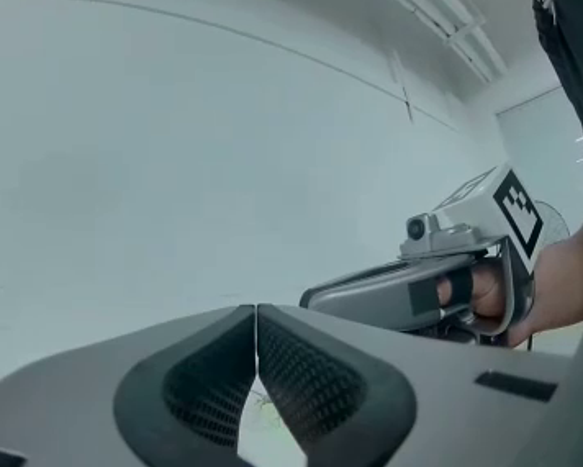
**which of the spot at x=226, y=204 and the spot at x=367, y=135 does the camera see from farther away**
the spot at x=367, y=135

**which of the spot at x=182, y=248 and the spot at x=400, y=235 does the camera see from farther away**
the spot at x=400, y=235

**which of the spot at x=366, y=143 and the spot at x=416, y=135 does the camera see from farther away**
the spot at x=416, y=135

